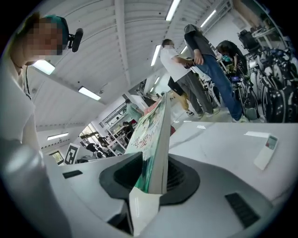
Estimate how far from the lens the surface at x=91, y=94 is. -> 201 cm.
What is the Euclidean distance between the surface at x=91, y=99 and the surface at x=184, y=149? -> 381 cm.
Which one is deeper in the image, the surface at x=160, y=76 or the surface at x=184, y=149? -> The surface at x=160, y=76.
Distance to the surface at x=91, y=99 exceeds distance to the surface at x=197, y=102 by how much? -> 137 cm.
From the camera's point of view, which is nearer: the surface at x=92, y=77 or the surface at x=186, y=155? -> The surface at x=186, y=155.
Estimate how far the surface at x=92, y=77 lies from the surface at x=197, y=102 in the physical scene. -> 320 cm.
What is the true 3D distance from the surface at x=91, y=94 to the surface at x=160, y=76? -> 505 cm.
